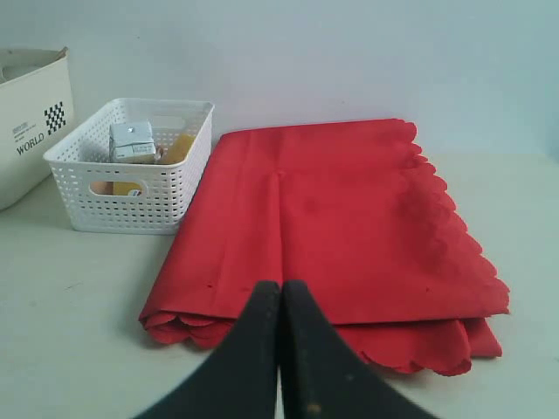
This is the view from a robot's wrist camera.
From where the camera is, is the surface at x=16, y=205 the more distant one compared to the surface at x=37, y=17?
Answer:
no
Compute the depth of the surface at x=257, y=226 in camera coordinates. Measure in centimeters. Leave out the unit.
Answer:
47.4
Measure the straight-line distance from the surface at x=474, y=29 to the surface at x=16, y=205. Measure in centimeters. Leave out the unit.
Answer:
63.6
Guess how far the surface at x=474, y=29 is from the lens. Measure in centimeters. Leave out the unit.
Answer:
59.9
Need depth of the surface at x=525, y=381 from the camera. Measure in centimeters. Leave out the unit.
Answer:
32.8
Determine the distance from the surface at x=60, y=226 to the surface at x=37, y=17. Measure in centimeters. Leave out the unit.
Answer:
31.9
Camera distance of the surface at x=60, y=226 (centimeters)? Leave out the unit.
Answer:
48.5
Check: the surface at x=343, y=245 nearer than 28 centimeters to camera?
Answer:
no
